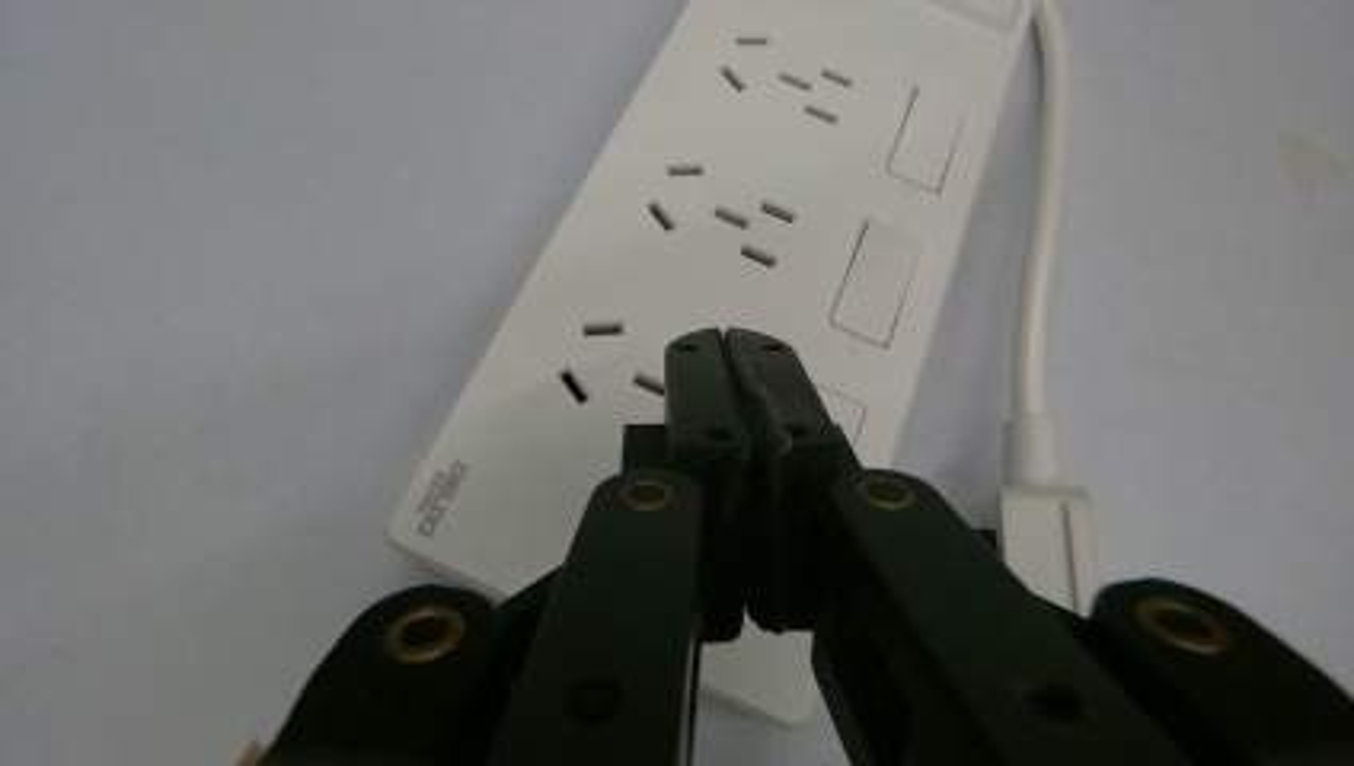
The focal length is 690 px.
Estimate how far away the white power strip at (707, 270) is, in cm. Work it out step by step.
True size ~ 8.6 cm
Edge pixels: (575, 195), (913, 388)
Size in the image = sqrt((913 - 575)**2 + (388 - 195)**2) = 389 px
Depth = focal length * true size / size in the image = 690 * 8.6 / 389 = 15.3 cm
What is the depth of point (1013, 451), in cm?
15.2
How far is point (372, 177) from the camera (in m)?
0.179
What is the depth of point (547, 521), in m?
0.132
